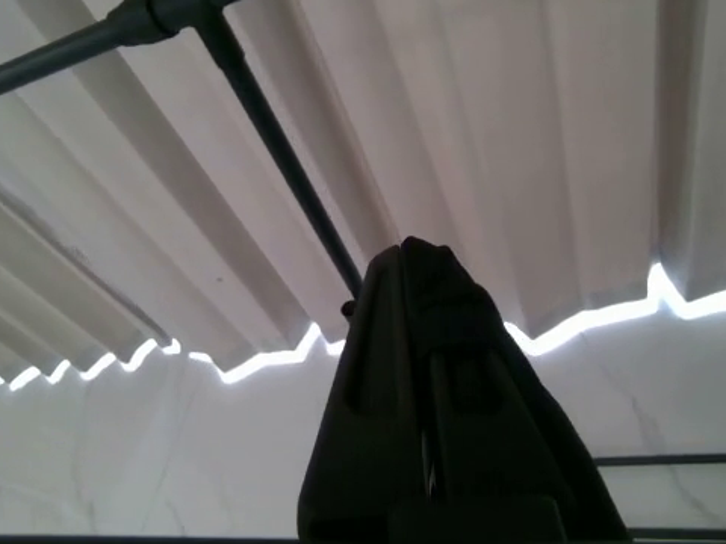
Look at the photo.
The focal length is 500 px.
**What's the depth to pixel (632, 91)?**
Estimated at 757 millimeters.

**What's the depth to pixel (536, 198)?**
Estimated at 919 millimeters.

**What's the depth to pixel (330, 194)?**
Estimated at 1010 millimeters.

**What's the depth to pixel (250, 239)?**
Estimated at 1134 millimeters.

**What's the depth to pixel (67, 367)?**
Estimated at 1864 millimeters.

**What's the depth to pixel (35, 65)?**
Estimated at 395 millimeters.

